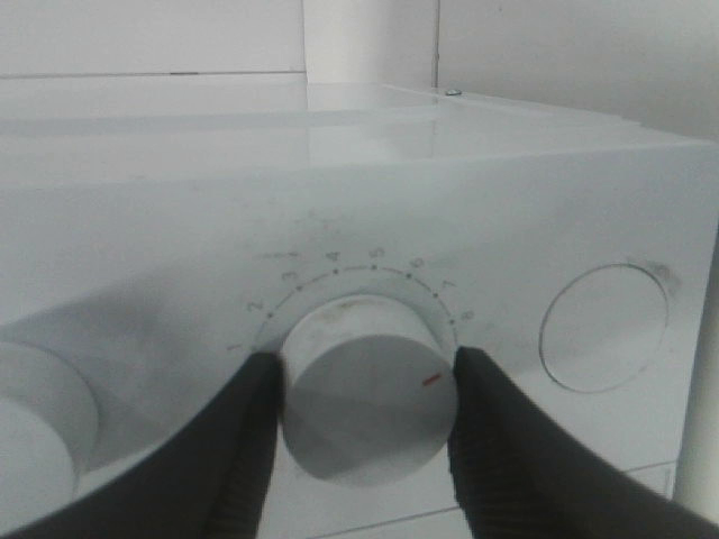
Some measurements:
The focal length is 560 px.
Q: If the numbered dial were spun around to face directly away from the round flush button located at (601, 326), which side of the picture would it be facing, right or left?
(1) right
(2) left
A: 2
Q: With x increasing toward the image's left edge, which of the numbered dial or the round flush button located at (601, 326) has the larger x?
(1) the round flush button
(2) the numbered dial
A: 2
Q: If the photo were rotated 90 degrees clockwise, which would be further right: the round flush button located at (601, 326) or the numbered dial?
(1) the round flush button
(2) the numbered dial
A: 1
